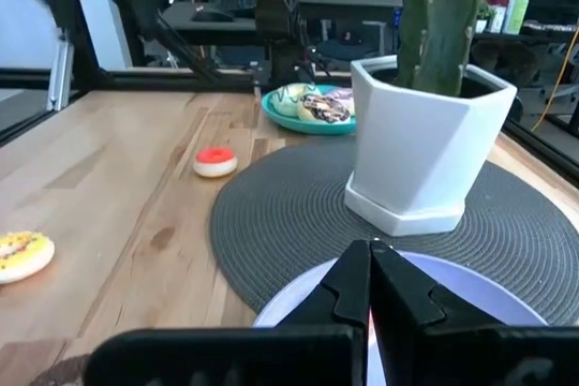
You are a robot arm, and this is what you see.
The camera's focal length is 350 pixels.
Measured along the approach axis, the fingertips are short of the yellow donut at (21, 251) by 13.7 cm.
The lateral correction needed for the yellow donut at (21, 251) is to the left.
